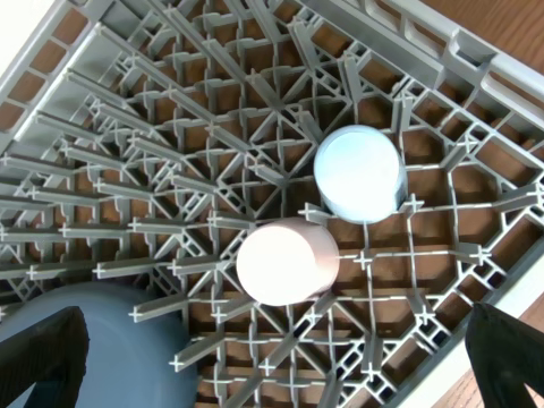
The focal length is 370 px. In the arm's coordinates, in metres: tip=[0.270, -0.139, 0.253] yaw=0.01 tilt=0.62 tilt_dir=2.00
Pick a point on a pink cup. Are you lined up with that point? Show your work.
Pink cup: pixel (287, 264)
Going straight down, the gripper lands at: (358, 274)
Offset right in the image ≈ -0.042 m
Offset up in the image ≈ 0.011 m
Image right, in the arm's axes = (cos(yaw), sin(yaw)) = (cos(0.01), sin(0.01)) = (1.000, 0.010)
Image up, in the arm's axes = (-sin(yaw), cos(yaw)) = (-0.010, 1.000)
Move = offset right × image right + offset up × image up = -0.042 × (1.000, 0.010) + 0.011 × (-0.010, 1.000) = (-0.042, 0.011) m
New position = tip + move = (0.270, -0.139) + (-0.042, 0.011) = (0.228, -0.128) m
Length of the move = √((-0.042)² + 0.011²) = 0.043 m
Lined up (within 0.02 m)? 0.043 ≥ 0.02, so no
